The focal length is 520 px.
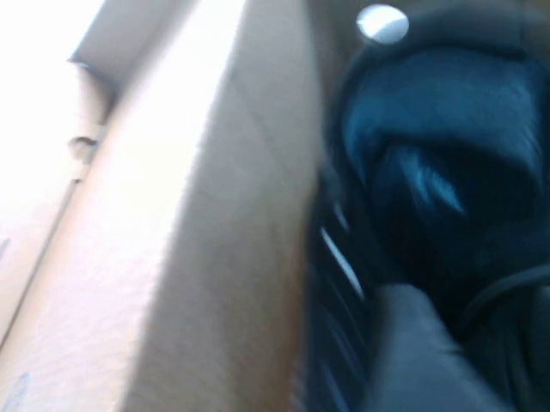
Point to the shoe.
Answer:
[430, 172]

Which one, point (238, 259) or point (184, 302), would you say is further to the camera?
point (238, 259)

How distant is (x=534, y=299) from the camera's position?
10.6 cm

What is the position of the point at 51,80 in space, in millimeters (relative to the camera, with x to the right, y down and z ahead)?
(-156, -97, 372)

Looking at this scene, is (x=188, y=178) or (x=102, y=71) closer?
(x=188, y=178)

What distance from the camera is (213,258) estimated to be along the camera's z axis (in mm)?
159

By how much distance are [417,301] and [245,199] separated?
0.304ft

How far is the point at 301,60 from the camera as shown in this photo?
246 mm

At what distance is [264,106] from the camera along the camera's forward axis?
0.670ft

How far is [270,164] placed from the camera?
0.655 ft

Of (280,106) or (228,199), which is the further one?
(280,106)

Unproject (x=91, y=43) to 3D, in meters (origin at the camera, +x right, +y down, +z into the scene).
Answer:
(-0.129, -0.125, 0.376)

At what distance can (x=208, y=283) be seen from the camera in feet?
0.509

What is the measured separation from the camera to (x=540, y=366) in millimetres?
104

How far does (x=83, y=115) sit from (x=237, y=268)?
0.254 m

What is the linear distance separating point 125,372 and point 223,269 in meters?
0.047

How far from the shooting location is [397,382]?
6.2cm

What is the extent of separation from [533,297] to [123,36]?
0.333m
